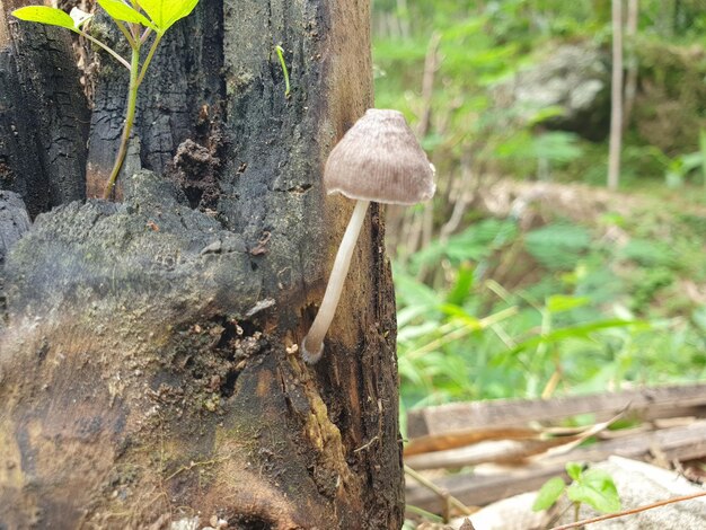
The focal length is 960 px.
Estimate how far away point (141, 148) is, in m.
0.25
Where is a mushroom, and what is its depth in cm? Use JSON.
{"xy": [367, 180], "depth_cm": 21.5}
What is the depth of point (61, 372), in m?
0.22
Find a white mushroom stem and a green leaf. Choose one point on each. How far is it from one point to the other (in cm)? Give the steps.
White mushroom stem: at (334, 286), depth ~ 22.9 cm
Green leaf: at (45, 16), depth ~ 22.6 cm
Difference across the image ~ 9.3 cm
Depth difference = 22.9 - 22.6 = 0.3 cm
Straight-line distance = sqrt(difference across the image**2 + depth difference**2) = sqrt(9.3**2 + 0.3**2) = 9.3 cm
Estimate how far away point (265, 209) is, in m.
0.24
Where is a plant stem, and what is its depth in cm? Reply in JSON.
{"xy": [128, 121], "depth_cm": 24.0}
